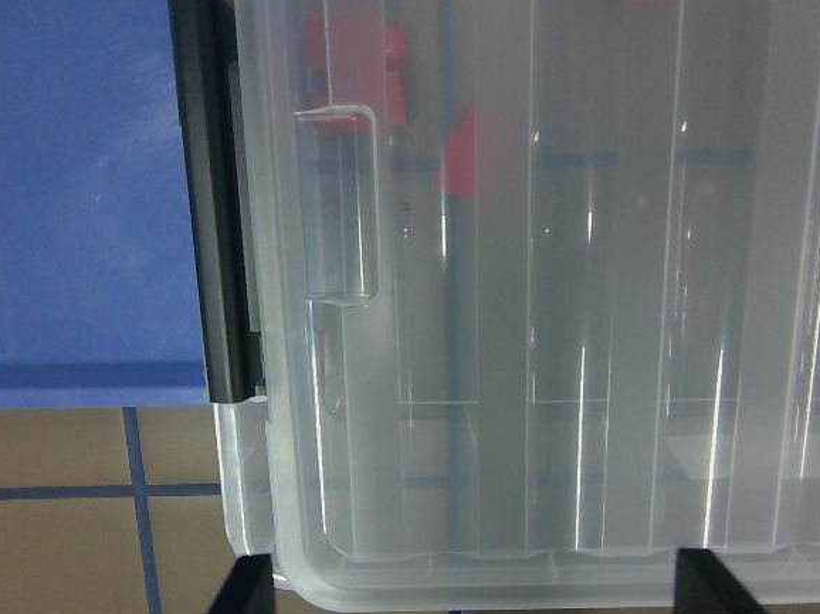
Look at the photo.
Question: Does pointing the jaws straight at the tray at (x=74, y=200) require an upward or a downward shift in the gripper camera image?
Answer: up

Question: In this wrist-cam shot, is the tray at (x=74, y=200) on the left or the right side of the fingers?
Answer: left

Question: After going 20 centimetres forward, am I still short of the tray at (x=74, y=200)? (Y/N)
Answer: Y

